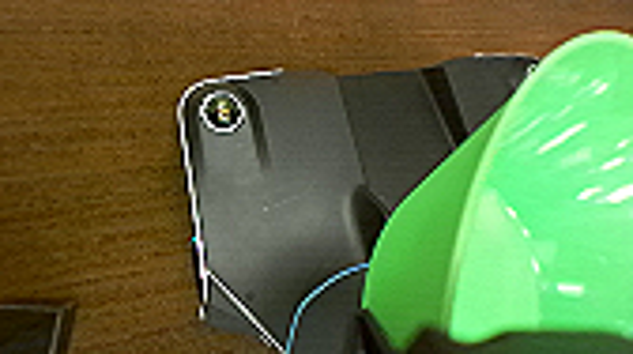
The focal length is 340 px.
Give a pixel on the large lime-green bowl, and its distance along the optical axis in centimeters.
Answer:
(529,216), 18.3 centimeters

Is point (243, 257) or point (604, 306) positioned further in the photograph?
point (243, 257)

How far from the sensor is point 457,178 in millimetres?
122

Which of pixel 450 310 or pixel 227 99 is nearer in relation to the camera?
pixel 450 310

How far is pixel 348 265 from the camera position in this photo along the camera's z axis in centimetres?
43.1

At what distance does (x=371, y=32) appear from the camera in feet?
2.182

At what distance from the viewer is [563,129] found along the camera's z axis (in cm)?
16.4

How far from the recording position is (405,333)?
0.115 m

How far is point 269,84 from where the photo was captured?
48.3 centimetres

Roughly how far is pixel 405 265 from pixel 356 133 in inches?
16.37

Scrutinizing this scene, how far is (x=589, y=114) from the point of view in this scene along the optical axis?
16.0 centimetres

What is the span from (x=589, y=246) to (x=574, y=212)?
1.8 cm

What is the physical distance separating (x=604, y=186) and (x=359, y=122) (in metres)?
0.389

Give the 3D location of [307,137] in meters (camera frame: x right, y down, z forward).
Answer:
(-0.013, -0.055, 0.472)

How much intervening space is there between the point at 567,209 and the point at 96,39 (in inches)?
28.76

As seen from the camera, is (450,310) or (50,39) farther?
(50,39)

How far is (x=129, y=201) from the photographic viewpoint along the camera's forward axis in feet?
1.589

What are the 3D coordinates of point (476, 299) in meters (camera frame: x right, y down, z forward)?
(0.081, 0.062, 0.172)
